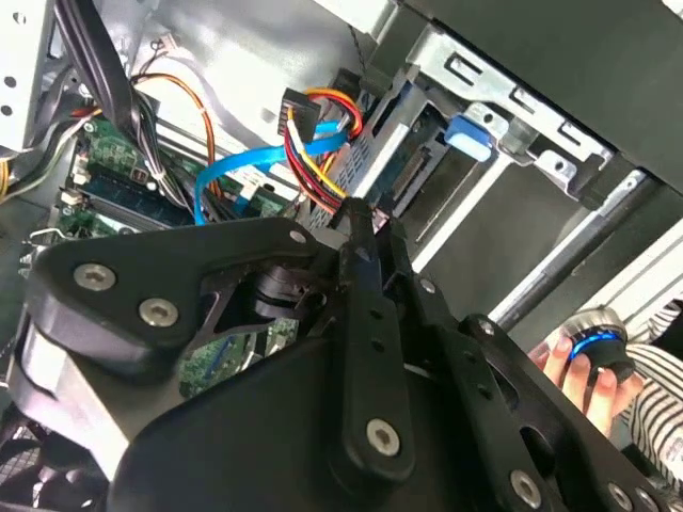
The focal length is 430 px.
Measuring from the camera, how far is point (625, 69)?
0.414ft

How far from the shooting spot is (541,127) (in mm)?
140

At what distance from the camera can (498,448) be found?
70mm

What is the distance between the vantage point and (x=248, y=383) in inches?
2.73

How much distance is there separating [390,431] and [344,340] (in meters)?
0.020

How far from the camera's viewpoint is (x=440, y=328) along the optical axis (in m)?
0.100

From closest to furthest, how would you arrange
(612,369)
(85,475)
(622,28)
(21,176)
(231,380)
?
(231,380)
(622,28)
(21,176)
(85,475)
(612,369)

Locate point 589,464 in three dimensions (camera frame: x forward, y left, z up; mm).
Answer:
(82, -49, -41)

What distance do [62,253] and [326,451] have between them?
0.053 metres

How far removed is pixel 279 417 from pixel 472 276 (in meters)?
0.203

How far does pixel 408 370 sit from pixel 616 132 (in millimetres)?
110

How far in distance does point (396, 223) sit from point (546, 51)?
7.0 cm

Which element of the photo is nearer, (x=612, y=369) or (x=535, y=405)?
(x=535, y=405)

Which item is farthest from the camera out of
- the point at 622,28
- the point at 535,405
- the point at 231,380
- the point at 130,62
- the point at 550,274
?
the point at 130,62

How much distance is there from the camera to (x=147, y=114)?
220 millimetres

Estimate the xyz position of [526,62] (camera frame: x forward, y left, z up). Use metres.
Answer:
(0.124, -0.055, 0.057)

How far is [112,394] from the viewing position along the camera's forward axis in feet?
0.207

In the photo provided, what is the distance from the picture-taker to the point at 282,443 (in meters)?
0.063

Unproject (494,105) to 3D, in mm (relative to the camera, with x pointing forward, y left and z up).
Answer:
(145, -54, 51)

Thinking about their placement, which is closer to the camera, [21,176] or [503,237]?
[503,237]

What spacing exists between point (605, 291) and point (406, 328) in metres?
0.383

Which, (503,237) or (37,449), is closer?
(503,237)

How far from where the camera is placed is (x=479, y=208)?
0.266 metres
